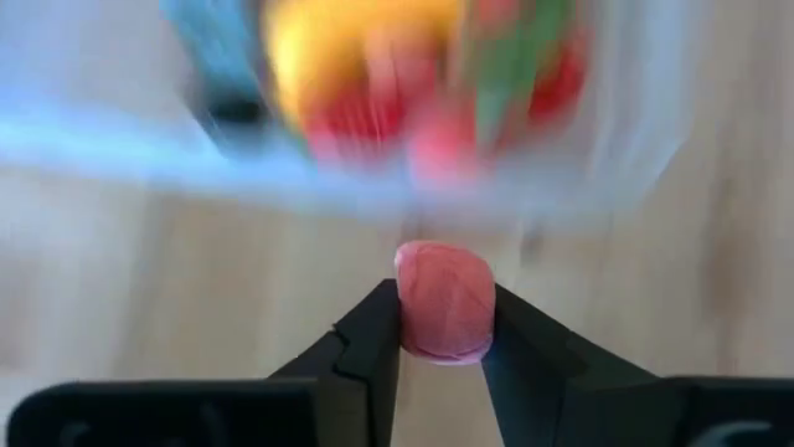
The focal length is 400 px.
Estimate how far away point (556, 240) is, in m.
0.143
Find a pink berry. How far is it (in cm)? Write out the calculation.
Location: (443, 302)
Edges: (445, 243), (445, 364)
Span in pixels = 364 - 243 = 121 px
Physical span: about 2.7 cm
Distance from the camera = focal length * physical span / span in pixels = 400 * 2.7 / 121 = 8.9 cm
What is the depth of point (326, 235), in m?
0.146
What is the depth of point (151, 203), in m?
0.152
